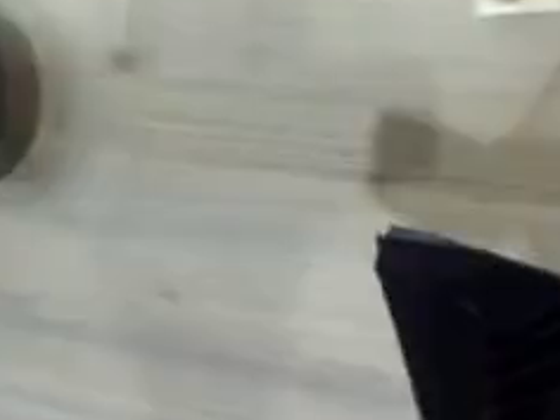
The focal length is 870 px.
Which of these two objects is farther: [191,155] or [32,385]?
[32,385]

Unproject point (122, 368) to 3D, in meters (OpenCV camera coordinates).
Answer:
(-0.091, 0.091, 0.493)

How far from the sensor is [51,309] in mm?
504

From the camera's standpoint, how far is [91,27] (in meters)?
0.463

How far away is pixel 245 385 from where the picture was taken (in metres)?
0.466

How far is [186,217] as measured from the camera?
462 millimetres

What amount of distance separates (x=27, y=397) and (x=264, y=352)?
0.165 meters

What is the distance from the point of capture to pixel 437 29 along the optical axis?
40.2 centimetres

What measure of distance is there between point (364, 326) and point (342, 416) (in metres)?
0.050

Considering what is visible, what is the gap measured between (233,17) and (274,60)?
1.20 inches

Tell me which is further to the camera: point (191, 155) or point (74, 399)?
point (74, 399)

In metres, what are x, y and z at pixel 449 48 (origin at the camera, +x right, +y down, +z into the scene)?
(0.075, -0.073, 0.402)

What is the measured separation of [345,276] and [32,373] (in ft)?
0.691

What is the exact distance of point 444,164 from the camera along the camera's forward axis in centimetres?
41.1

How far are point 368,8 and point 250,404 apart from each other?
0.214 meters

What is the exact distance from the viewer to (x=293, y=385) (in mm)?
457

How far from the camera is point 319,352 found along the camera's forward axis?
1.472 ft

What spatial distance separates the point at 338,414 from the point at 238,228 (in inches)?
4.20

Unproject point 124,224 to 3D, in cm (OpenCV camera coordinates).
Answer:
(-8.7, 0.8, 47.6)

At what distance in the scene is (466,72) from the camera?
0.401 m

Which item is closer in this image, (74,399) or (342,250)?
(342,250)
